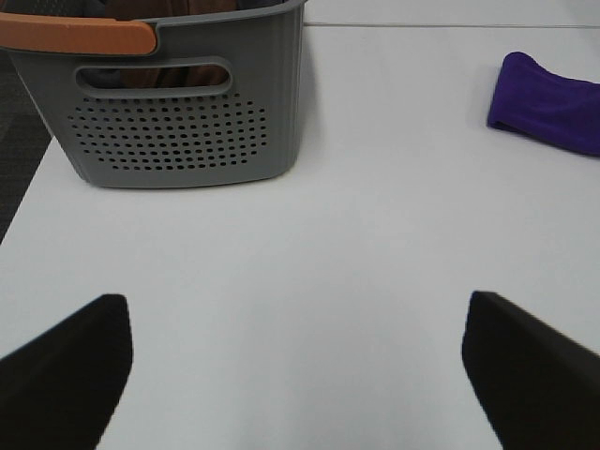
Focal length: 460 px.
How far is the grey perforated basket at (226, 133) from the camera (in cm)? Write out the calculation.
True size ~ 22.0 cm
Edge pixels: (45, 121), (298, 86)
Size in the image = sqrt((298 - 45)**2 + (121 - 86)**2) = 255 px
Distance = focal length * true size / size in the image = 460 * 22.0 / 255 = 39.7 cm
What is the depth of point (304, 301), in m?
0.39
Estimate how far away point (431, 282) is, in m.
0.41
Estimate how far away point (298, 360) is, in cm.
36.1
